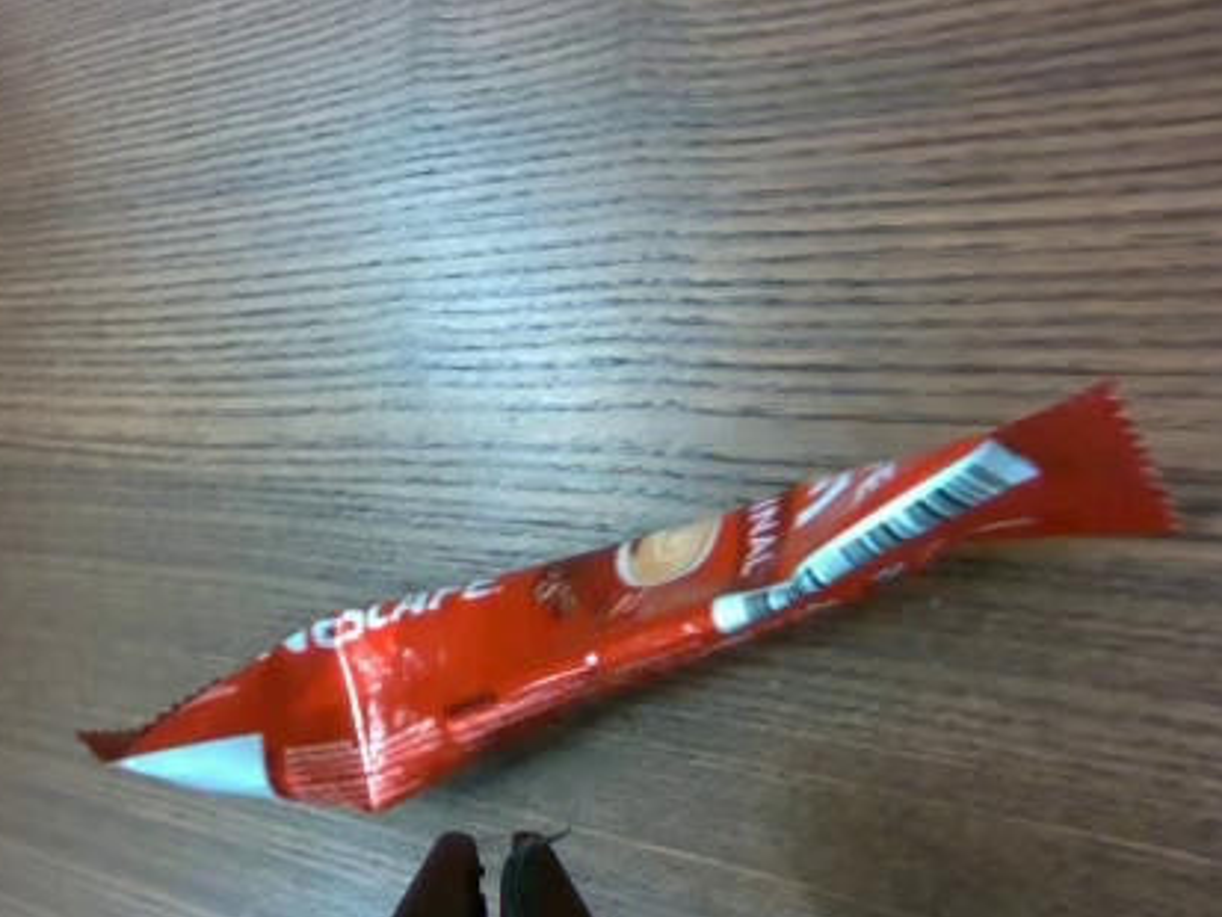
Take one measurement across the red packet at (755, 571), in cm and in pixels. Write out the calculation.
Physical span: about 13.7 cm
Opposite edges: (165, 779), (1134, 438)
Span in pixels = sqrt((1134 - 165)^2 + (779 - 438)^2) = 1027 px
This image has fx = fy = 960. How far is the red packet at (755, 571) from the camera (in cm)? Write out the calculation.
Depth = focal length * physical span / span in pixels = 960 * 13.7 / 1027 = 12.8 cm
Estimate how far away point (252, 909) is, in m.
0.177
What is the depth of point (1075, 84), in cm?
10.5
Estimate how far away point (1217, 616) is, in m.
0.101
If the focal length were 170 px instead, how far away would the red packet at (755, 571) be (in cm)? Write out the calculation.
Depth = focal length * physical span / span in pixels = 170 * 13.7 / 1027 = 2.3 cm
